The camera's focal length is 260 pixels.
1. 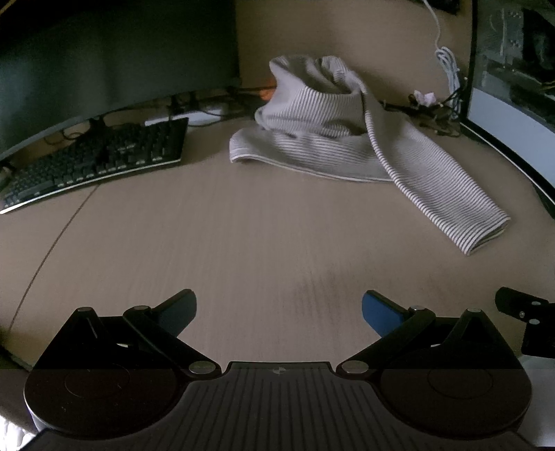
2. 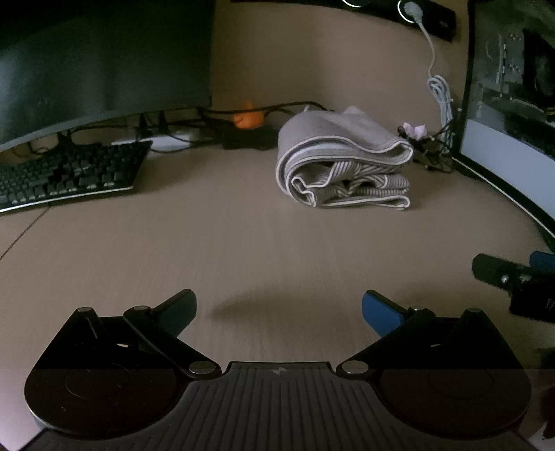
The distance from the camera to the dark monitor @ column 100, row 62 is 27.8 cm.
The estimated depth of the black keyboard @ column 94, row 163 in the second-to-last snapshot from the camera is 32.2 cm.
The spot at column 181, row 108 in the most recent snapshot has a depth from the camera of 34.0 cm.
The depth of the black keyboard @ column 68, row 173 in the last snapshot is 27.1 cm.
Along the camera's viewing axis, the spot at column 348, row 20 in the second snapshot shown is 37.7 cm out.
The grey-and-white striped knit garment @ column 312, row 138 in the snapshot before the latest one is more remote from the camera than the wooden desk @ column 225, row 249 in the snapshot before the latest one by 9.9 cm.
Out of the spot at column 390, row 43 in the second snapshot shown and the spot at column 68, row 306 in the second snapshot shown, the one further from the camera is the spot at column 390, row 43 in the second snapshot shown.
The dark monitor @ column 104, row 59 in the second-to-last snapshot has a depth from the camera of 31.4 cm.
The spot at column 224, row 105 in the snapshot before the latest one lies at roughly 49.3 cm from the camera.
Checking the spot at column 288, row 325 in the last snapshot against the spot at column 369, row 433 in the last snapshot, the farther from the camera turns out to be the spot at column 288, row 325 in the last snapshot.
